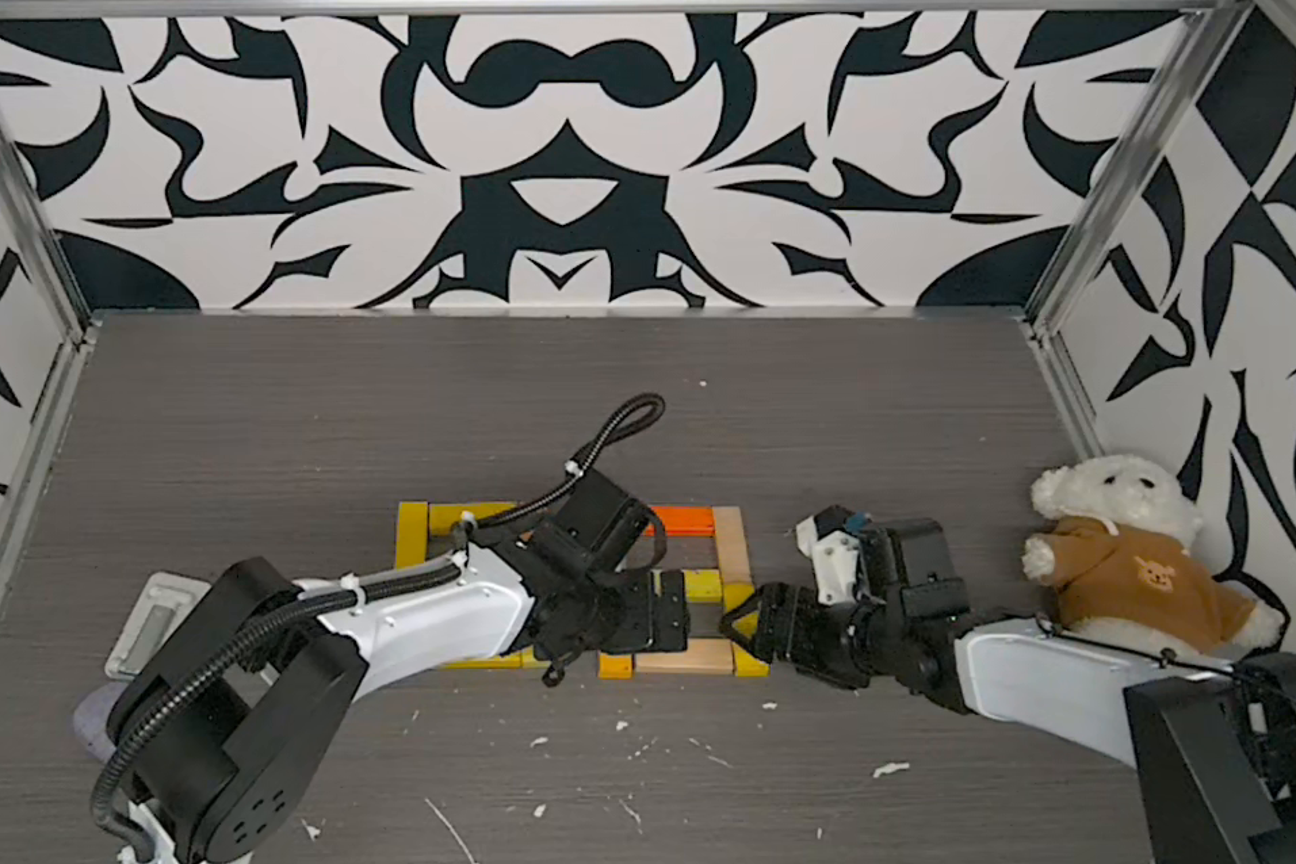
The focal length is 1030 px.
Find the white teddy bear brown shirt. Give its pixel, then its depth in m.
(1116, 542), 0.943 m
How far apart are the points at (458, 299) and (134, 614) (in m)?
0.528
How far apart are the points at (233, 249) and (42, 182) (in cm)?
21.2
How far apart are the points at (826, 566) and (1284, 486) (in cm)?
41.1
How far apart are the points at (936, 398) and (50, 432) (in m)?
1.022
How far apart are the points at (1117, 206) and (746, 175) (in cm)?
40.8
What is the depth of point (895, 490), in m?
1.074
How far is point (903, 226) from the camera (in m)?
1.186
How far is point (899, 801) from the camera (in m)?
0.881
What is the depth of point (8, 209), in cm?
110.6
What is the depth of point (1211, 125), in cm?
100.2
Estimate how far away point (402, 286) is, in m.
1.247
